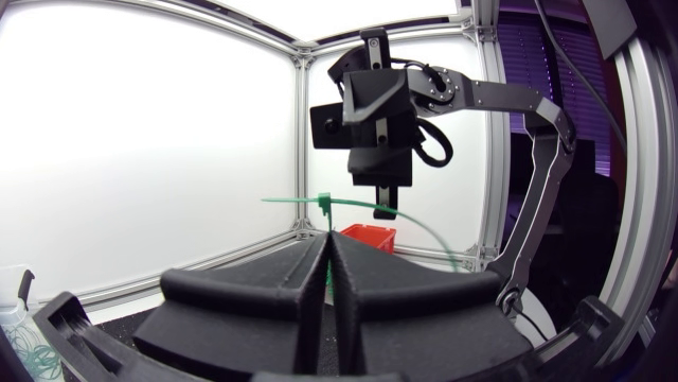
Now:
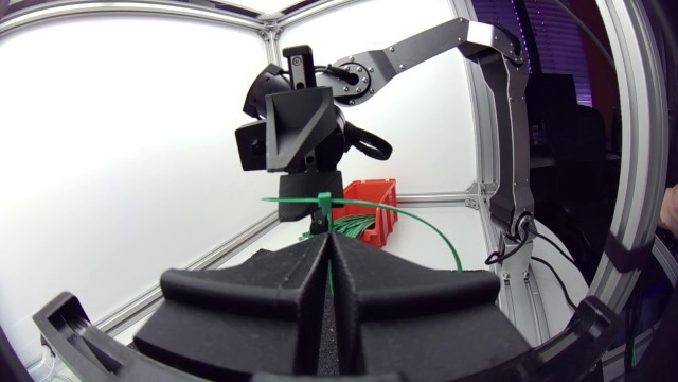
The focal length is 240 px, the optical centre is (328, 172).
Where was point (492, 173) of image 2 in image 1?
[494, 238]
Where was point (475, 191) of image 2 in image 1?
[474, 254]
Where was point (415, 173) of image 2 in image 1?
[418, 228]
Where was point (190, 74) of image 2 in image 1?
[215, 87]
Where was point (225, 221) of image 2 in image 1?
[221, 235]
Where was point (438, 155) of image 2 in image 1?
[443, 212]
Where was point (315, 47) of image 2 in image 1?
hidden
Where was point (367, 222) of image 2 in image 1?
hidden
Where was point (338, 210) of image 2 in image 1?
hidden
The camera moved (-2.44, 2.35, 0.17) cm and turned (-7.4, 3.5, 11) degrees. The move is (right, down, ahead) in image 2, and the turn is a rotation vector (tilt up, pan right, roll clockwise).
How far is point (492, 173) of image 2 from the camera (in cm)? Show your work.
In image 1: (494, 238)
Lens distortion: too large to triangulate
Depth ≈ 62.5 cm
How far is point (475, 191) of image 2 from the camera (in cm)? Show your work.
In image 1: (474, 254)
Lens distortion: too large to triangulate
Depth ≈ 68.5 cm
